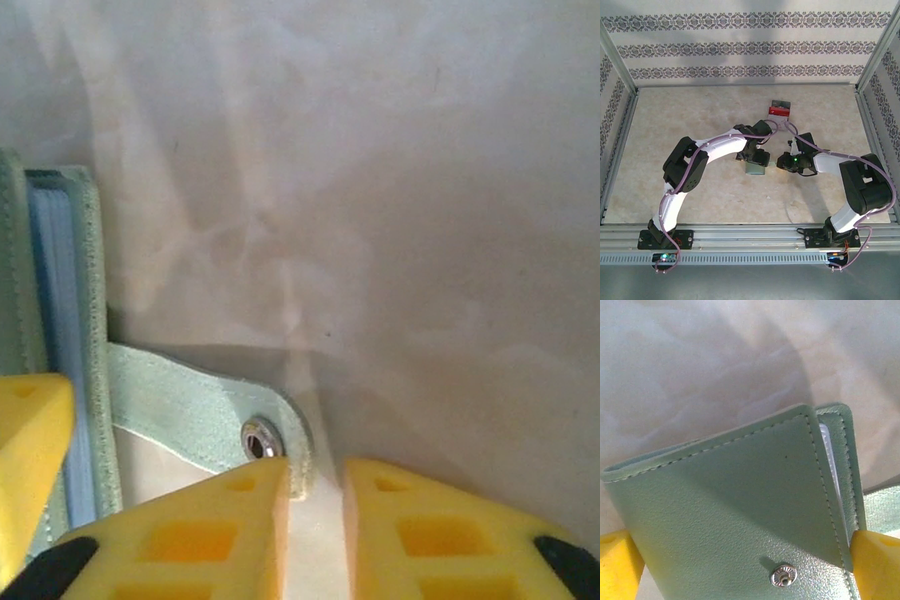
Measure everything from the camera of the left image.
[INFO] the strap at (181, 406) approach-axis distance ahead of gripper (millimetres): 25
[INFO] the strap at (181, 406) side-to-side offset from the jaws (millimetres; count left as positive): 30
